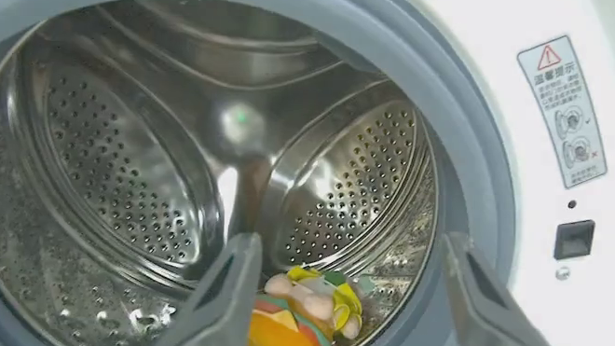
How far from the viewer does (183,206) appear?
64.9 cm

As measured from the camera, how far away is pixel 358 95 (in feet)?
1.973

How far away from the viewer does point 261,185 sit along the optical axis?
639mm

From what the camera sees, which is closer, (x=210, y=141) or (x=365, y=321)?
(x=365, y=321)

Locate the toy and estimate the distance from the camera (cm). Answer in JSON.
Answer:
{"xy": [302, 320], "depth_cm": 50.0}

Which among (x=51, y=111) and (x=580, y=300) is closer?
(x=580, y=300)

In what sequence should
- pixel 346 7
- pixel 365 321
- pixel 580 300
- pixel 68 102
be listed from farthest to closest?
pixel 68 102 > pixel 365 321 > pixel 580 300 > pixel 346 7

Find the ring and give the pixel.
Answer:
(470,140)

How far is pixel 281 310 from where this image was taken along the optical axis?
0.509 meters

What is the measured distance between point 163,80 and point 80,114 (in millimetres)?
115

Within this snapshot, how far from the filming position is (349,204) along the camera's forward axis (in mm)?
662

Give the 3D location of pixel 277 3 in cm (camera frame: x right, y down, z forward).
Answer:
(-1.2, -6.9, 19.7)

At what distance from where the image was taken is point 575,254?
0.246 meters

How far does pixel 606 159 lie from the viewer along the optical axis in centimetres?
23.0

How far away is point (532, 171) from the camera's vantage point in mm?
230

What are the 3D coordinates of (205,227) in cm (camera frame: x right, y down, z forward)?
(-14.3, 7.8, 65.6)

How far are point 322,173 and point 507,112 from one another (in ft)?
1.418

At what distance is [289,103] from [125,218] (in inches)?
10.80
